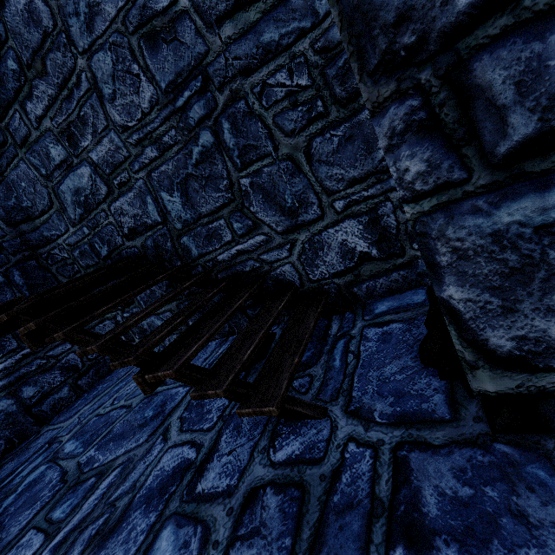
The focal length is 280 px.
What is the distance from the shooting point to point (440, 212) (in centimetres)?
112

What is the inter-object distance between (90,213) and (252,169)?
2.76 metres

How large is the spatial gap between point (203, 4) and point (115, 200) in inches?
97.8

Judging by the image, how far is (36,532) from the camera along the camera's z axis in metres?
2.15

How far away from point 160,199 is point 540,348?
12.3 ft

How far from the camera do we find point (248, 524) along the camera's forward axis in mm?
1446

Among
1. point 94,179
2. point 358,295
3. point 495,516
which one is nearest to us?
point 495,516

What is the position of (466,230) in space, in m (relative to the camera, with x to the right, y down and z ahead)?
(0.75, -0.19, 1.10)

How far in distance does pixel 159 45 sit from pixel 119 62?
22.4 inches

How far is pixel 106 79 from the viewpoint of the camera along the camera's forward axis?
315cm

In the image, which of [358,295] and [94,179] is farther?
[94,179]

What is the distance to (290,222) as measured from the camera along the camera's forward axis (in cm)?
305

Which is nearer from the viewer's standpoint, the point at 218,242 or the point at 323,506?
the point at 323,506

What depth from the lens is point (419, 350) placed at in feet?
6.61

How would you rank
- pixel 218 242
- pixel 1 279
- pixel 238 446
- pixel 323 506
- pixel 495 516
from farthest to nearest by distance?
pixel 1 279
pixel 218 242
pixel 238 446
pixel 323 506
pixel 495 516

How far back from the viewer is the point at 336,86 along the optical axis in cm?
240

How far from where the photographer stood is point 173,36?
2713 mm

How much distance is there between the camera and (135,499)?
1980 millimetres

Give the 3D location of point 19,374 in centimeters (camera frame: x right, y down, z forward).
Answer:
(-399, 149, 429)

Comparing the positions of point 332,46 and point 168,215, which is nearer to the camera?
point 332,46

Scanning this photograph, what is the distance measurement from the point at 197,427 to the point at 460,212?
2.51m

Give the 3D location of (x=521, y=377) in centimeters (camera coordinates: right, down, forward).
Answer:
(110, 45, 125)

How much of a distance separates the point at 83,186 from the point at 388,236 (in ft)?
13.5
